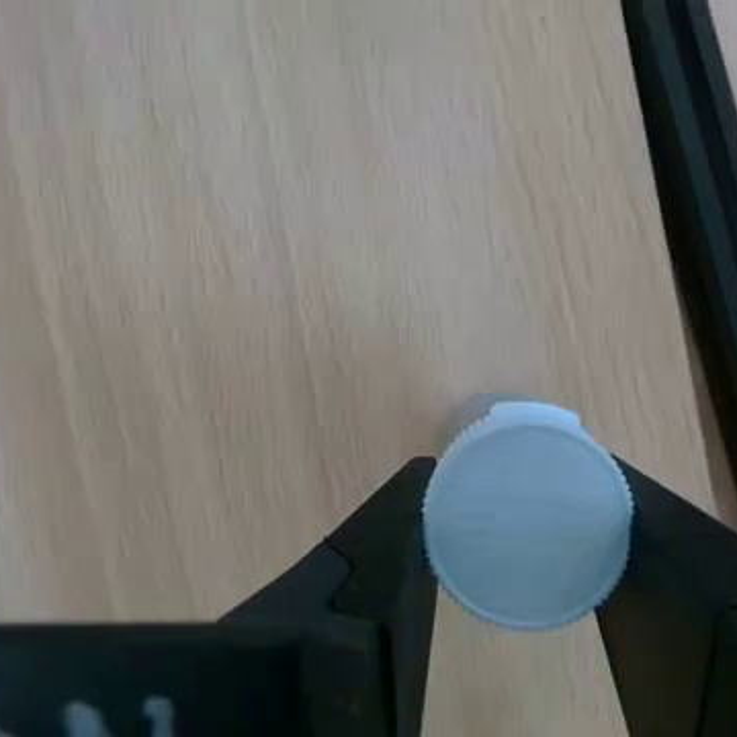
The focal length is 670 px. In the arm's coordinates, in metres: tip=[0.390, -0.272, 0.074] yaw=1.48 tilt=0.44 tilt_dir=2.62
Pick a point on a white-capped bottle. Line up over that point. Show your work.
White-capped bottle: pixel (527, 514)
Where the gripper would land: (506, 485)
Offset right in the picture ≈ -0.005 m, ignoring height (the point only appears right of the landing spot because of the viewpoint)
Offset up in the picture ≈ 0.001 m
Picture right, in the arm's axes = (cos(yaw), sin(yaw)) = (cos(1.48), sin(1.48)) = (0.091, 0.996)
Picture up, in the arm's axes = (-sin(yaw), cos(yaw)) = (-0.996, 0.091)
Move = offset right · picture right + offset up · picture up = -0.005 · (0.091, 0.996) + 0.001 · (-0.996, 0.091) = (-0.001, -0.005) m
Target = tip + move = (0.390, -0.272) + (-0.001, -0.005) = (0.389, -0.277) m
Length of the move = √((-0.001)² + (-0.005)²) = 0.005 m
Lined up already (within 0.02 m)? 0.005 < 0.02, so yes
